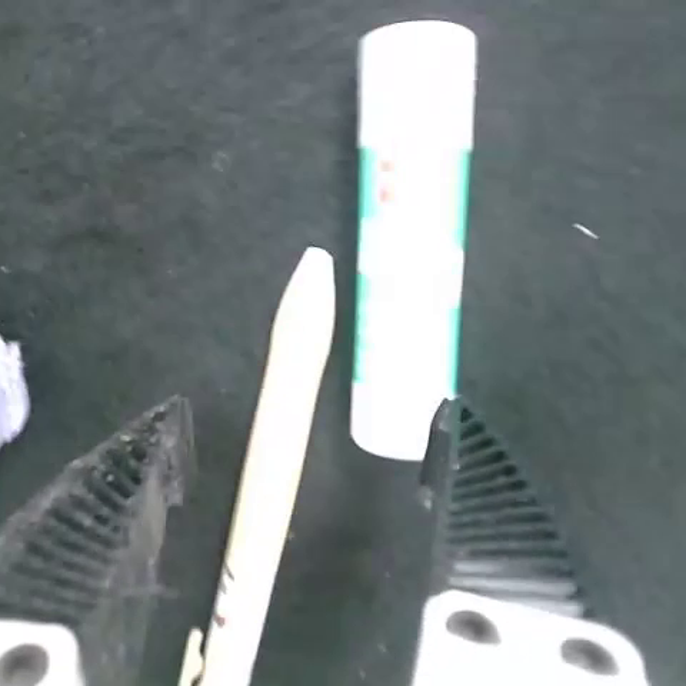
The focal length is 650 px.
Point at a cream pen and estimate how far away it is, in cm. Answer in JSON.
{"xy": [272, 472], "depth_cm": 15.1}
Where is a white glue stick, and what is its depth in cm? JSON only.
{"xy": [412, 229], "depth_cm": 14.9}
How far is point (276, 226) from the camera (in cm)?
15.8
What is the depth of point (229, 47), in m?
0.154
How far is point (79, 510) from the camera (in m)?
0.101
